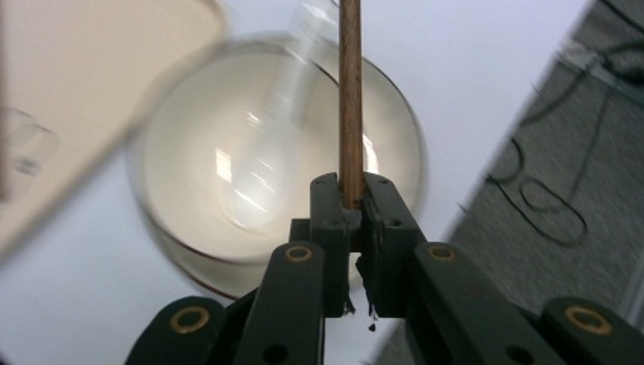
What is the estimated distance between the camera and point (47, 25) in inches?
10.42

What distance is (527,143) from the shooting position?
986 mm

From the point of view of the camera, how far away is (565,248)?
2.990 ft

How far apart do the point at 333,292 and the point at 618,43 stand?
1510 millimetres

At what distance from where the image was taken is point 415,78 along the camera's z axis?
10.57 inches

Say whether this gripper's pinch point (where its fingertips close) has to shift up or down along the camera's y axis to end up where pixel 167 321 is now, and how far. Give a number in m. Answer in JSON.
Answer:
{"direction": "down", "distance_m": 0.017}

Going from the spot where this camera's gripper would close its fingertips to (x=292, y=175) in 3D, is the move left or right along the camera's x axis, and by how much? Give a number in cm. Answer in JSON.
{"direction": "left", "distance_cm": 2.7}

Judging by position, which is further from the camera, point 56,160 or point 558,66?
point 558,66

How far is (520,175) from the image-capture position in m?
0.959

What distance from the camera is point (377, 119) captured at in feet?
0.779

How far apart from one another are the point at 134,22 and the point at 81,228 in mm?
170

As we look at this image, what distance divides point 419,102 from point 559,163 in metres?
0.952

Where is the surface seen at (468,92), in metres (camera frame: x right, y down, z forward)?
(0.120, -0.073, 0.268)

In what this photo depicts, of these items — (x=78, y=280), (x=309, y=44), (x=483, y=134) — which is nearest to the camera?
(x=309, y=44)

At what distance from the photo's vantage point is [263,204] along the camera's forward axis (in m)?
0.202

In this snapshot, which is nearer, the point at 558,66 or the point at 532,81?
the point at 532,81

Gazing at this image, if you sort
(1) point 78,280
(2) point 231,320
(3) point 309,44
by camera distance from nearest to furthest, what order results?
(2) point 231,320, (3) point 309,44, (1) point 78,280

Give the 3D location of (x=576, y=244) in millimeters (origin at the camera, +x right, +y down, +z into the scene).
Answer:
(713, 173, 916)

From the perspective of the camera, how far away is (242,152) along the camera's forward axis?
20.3 cm

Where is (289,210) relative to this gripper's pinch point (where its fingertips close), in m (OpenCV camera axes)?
(-0.029, 0.011, 0.091)

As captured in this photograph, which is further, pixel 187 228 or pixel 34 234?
pixel 34 234

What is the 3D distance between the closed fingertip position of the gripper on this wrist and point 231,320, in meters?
0.060

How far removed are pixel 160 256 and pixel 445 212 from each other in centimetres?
20.0

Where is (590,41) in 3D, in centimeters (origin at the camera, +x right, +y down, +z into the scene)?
(90.0, -47.0, 109.8)

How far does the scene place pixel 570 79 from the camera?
1.054 metres

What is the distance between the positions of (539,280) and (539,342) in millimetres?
1036

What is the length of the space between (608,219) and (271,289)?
1213mm
